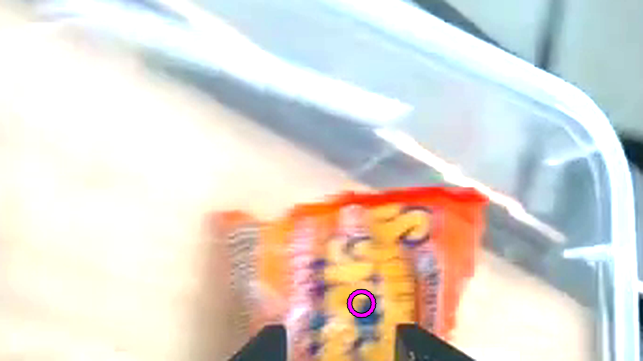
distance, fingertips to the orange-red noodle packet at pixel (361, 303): 0.13 m
